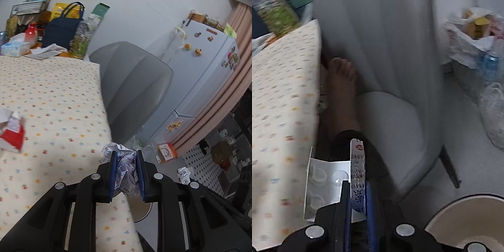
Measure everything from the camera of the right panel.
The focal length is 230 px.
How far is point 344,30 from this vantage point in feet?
2.146

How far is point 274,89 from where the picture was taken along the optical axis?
378mm

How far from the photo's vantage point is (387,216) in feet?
0.294

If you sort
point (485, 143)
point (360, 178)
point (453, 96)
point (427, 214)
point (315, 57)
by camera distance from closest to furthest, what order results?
point (360, 178), point (315, 57), point (427, 214), point (485, 143), point (453, 96)

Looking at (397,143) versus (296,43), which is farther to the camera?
(397,143)

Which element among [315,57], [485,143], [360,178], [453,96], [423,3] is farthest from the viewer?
[453,96]

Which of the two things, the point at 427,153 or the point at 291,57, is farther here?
the point at 427,153

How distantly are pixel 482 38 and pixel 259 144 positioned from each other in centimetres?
91.8

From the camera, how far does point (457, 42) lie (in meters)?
0.951

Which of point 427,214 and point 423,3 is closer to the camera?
point 423,3

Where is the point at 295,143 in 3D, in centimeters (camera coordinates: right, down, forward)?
(-10.1, 2.2, 27.3)

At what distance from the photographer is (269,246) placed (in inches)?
6.95

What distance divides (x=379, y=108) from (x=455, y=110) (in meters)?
0.594

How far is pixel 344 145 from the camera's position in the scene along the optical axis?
1.737 ft

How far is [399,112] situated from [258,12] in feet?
1.645

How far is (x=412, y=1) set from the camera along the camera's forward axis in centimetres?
34.8

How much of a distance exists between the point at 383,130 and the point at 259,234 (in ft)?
1.557

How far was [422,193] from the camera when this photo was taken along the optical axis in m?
0.930

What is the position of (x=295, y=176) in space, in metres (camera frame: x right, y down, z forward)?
(-0.091, 0.057, 0.245)

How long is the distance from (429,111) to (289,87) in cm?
27.4

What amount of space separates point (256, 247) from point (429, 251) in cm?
18.4

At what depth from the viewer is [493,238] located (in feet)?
1.758

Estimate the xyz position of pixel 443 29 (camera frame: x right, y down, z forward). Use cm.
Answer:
(34.7, -48.9, 109.9)
